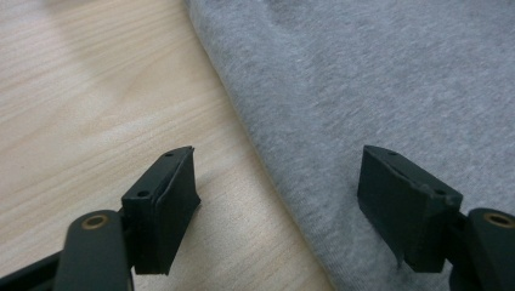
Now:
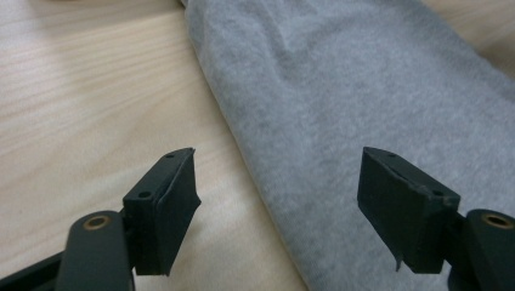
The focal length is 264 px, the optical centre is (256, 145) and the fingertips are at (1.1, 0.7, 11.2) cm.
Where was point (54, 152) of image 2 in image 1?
[53, 114]
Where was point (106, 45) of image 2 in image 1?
[103, 16]
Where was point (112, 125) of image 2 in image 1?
[107, 87]
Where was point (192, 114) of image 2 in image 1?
[185, 71]
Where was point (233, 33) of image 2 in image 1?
out of view
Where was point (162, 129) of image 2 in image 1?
[155, 87]
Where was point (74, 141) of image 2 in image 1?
[71, 104]
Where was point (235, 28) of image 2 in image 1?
out of view
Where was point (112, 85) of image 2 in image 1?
[108, 51]
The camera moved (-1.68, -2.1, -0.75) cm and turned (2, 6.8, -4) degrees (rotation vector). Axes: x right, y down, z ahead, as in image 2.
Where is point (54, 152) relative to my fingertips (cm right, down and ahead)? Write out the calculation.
Match in image 1: (53, 114)
Lens distortion: small
Corrected for the turn = (53, 114) rotated by (-2, -6.8, 4) degrees = (2, 104)
Shift in x = 2 - 54 = -52 px
Pixels from centre = 2 - 256 = -254 px
Depth = (focal length × move right - pixels from centre × move ahead) / shift = (264 × (-1.68) - (-254) × (-0.75)) / (-52) = (-443.52 - 190.5) / (-52) = -634.02 / (-52) = 12.2 cm
Right of the camera ≈ -9.5 cm
Down from the camera ≈ 0.3 cm
Offset = (right, down, depth) - fingertips = (-9.5, 0.3, 12.2) - (1.1, 0.7, 11.2) = (-10.6, -0.4, 1.0) cm
Between the fingers? no
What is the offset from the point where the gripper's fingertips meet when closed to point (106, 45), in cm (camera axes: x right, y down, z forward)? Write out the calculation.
Match in image 1: (103, 16)
Lens distortion: small
Corrected for the turn = (103, 16) rotated by (-2, -6.8, 4) degrees = (71, 6)
Shift in y = 6 - 45 = -39 px
Pixels from centre = 6 - 145 = -139 px
Depth = (focal length × move down - pixels from centre × move ahead) / shift = (264 × (-2.1) - (-139) × (-0.75)) / (-39) = (-554.4 - 104.25) / (-39) = -658.65 / (-39) = 16.9 cm
Right of the camera = (x - centre x) × depth / focal length = (106 - 256) × 16.9 / 264 = -9.6 cm
Down from the camera = (y - centre y) × depth / focal length = (45 - 145) × 16.9 / 264 = -6.4 cm
Offset = (right, down, depth) - fingertips = (-9.6, -6.4, 16.9) - (1.1, 0.7, 11.2) = (-10.7, -7.1, 5.7) cm
Between the fingers? no
